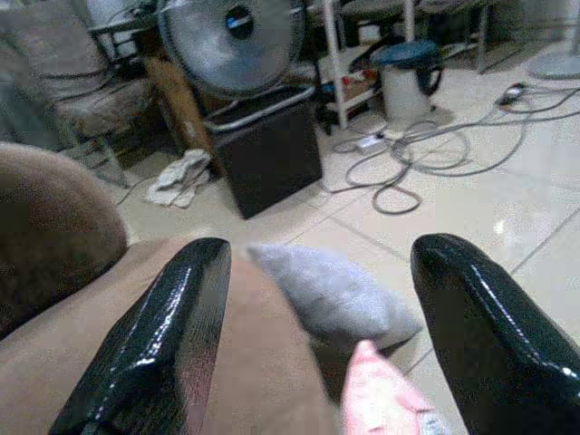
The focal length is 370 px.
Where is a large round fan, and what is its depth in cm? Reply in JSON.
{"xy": [234, 47], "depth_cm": 117.1}
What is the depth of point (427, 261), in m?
0.091
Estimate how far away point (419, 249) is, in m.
0.097
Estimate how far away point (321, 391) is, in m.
0.440
